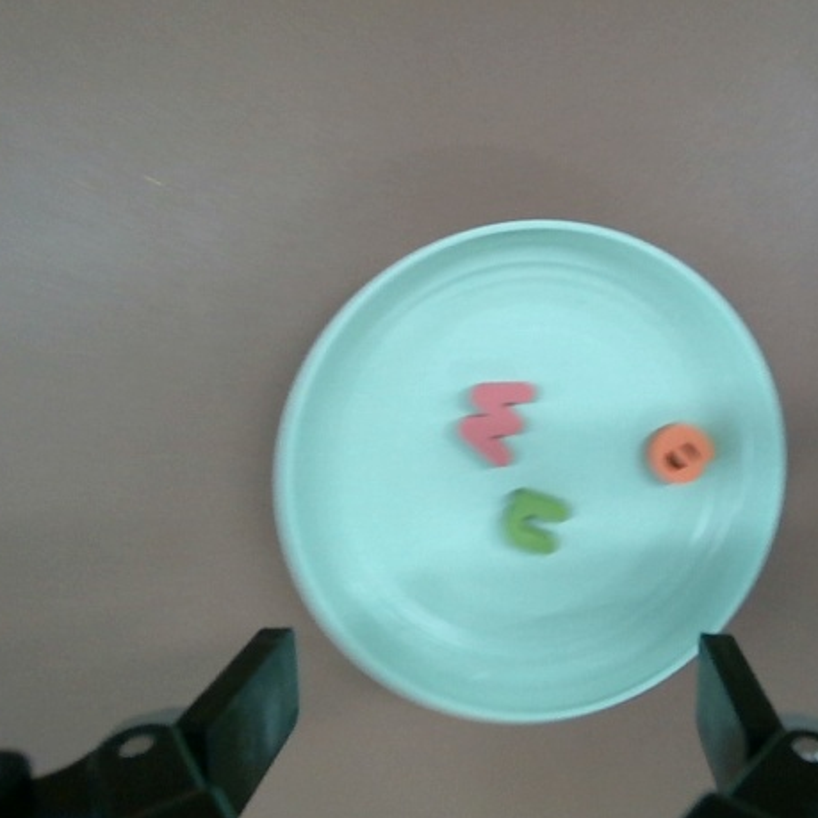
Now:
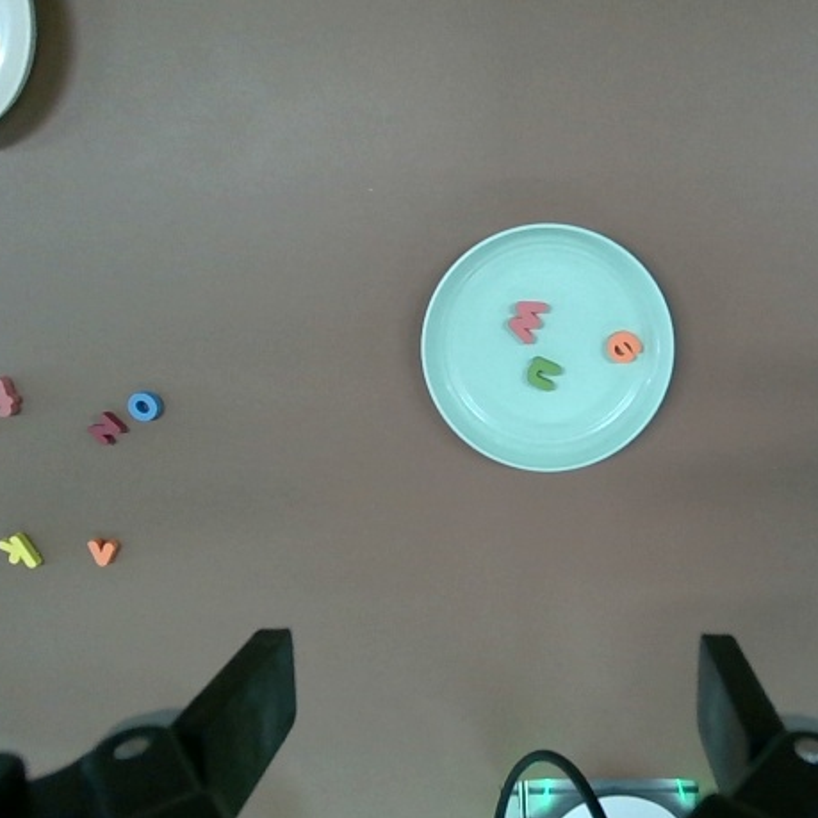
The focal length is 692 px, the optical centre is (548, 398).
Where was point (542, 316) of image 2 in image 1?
[524, 409]
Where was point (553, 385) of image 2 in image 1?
[554, 542]
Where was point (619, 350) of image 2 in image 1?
[675, 459]
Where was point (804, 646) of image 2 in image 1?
out of view
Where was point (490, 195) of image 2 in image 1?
[402, 181]
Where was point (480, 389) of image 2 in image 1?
[410, 567]
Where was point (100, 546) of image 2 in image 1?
out of view
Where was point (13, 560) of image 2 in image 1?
out of view
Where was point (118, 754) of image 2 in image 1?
on the gripper
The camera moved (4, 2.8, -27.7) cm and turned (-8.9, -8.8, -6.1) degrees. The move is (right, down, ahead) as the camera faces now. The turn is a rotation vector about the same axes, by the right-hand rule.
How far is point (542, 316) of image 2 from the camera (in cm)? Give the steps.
Match in image 1: (524, 409)
Lens distortion: small
With the camera's turn undone = (524, 409) rotated by (8.9, 8.8, 6.1) degrees = (636, 304)
Parallax in x = 636 − 542 = 94 px
Pixels from centre = 636 − 548 = 88 px
Depth = (focal length × move right − pixels from centre × move ahead) / parallax = (692 × 4 − 88 × (-27.7)) / 94 = (2768 − (-2437.6)) / 94 = 5205.6 / 94 = 55.4 cm
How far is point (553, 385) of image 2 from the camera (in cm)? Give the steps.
Match in image 1: (554, 542)
Lens distortion: small
With the camera's turn undone = (554, 542) rotated by (8.9, 8.8, 6.1) degrees = (650, 439)
Parallax in x = 650 − 553 = 97 px
Pixels from centre = 650 − 548 = 102 px
Depth = (focal length × move right − pixels from centre × move ahead) / parallax = (692 × 4 − 102 × (-27.7)) / 97 = (2768 − (-2825.4)) / 97 = 5593.4 / 97 = 57.7 cm
